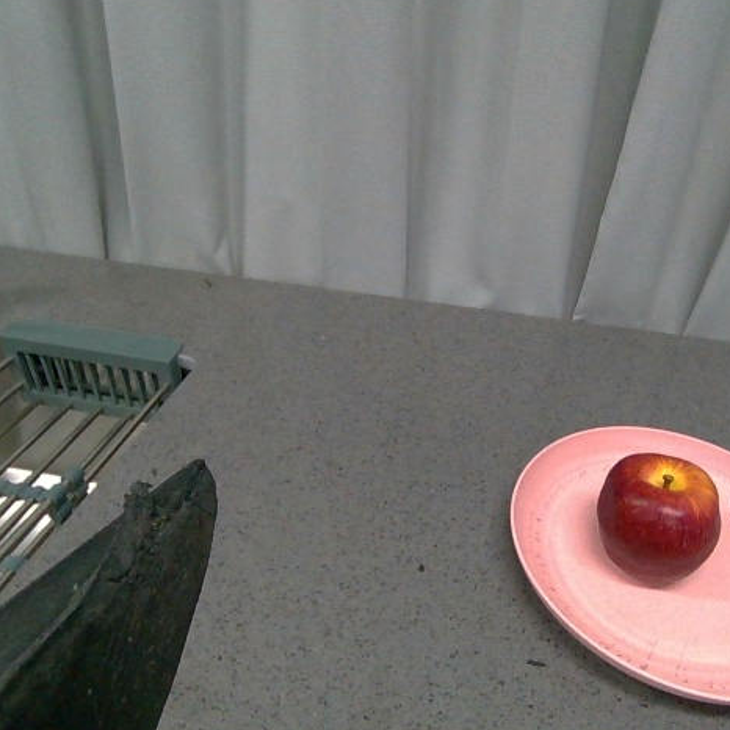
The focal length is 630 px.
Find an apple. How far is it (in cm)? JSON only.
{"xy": [657, 505], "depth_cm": 38.8}
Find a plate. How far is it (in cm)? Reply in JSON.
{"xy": [691, 638], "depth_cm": 39.1}
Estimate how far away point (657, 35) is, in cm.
55.0
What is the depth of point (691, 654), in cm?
38.2
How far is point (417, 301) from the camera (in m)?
0.76
